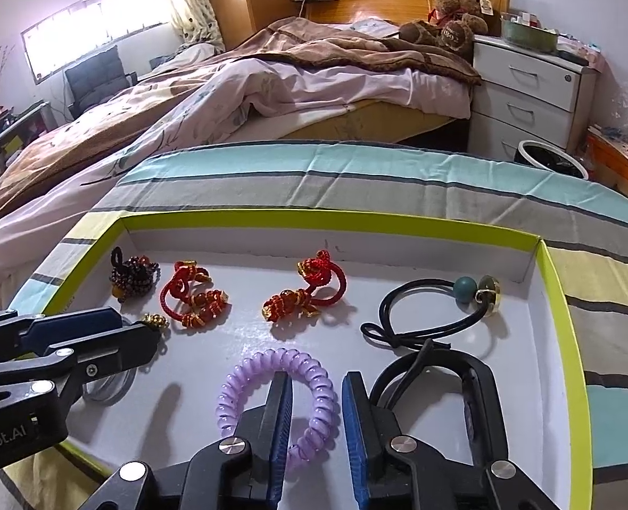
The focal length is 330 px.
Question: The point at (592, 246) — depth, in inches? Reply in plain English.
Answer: Measured from the camera, the point at (592, 246) is 6.9 in away.

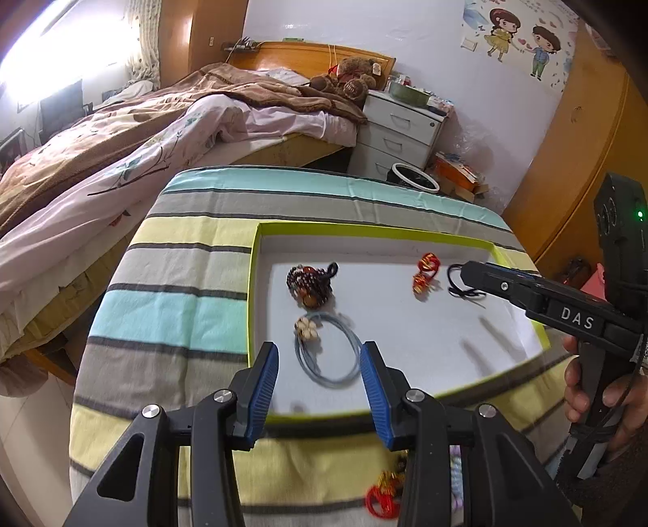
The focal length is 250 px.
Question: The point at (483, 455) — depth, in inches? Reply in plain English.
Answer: Measured from the camera, the point at (483, 455) is 1.8 in away.

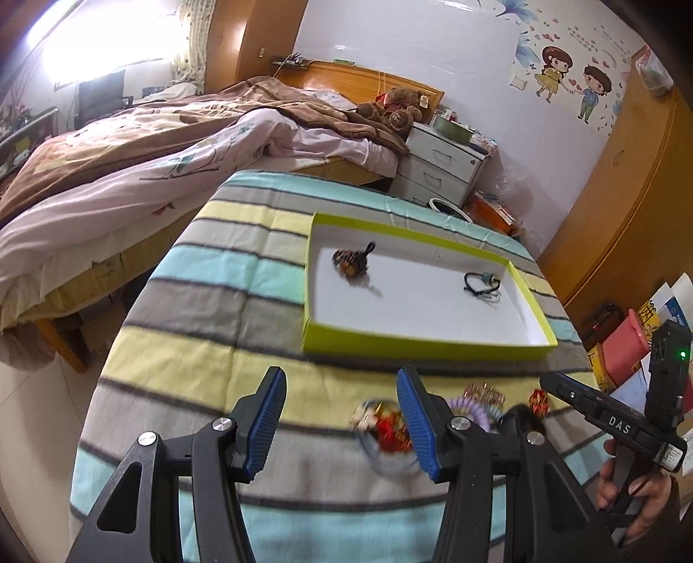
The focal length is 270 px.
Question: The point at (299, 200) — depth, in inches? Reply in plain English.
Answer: Measured from the camera, the point at (299, 200) is 13.5 in away.

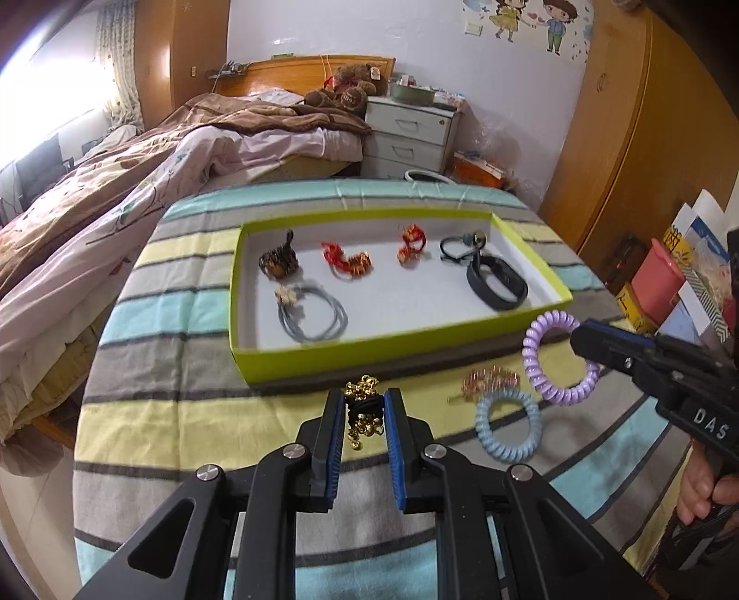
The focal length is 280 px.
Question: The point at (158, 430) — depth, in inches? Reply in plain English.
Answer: Measured from the camera, the point at (158, 430) is 5.1 in away.

